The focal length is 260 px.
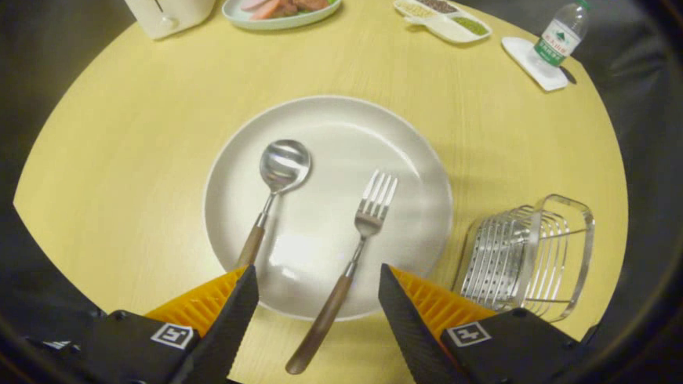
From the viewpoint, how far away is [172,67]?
11.65 inches

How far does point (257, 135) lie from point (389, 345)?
0.256 m

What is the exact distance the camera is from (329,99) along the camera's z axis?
0.782 ft

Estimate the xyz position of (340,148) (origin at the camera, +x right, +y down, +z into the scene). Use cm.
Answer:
(0.0, -4.9, 24.8)

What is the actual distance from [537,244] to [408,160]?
15.5 cm

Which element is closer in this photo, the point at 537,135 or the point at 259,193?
the point at 259,193

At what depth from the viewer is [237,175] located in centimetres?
22.7

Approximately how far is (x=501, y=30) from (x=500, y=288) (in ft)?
2.003

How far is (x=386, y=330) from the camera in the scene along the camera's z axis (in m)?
0.194

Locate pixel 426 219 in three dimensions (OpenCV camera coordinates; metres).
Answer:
(0.076, 0.029, 0.222)

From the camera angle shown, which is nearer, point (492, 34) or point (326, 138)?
point (326, 138)

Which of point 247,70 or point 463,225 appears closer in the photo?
point 463,225

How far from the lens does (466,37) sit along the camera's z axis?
34.0 cm

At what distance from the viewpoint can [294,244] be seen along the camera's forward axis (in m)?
0.215

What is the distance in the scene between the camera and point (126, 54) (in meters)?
0.318

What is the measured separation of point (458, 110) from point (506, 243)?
20.3 cm

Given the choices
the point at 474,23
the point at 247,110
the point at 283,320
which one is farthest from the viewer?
the point at 474,23

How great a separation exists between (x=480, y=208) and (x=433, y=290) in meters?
0.162

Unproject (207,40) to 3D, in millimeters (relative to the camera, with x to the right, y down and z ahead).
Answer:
(-227, -297, 322)

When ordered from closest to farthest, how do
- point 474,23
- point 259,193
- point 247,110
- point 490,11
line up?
point 259,193
point 247,110
point 474,23
point 490,11

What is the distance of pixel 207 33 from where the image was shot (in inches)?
13.05

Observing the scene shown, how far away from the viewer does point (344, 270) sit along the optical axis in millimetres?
202

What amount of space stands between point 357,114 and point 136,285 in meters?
0.314
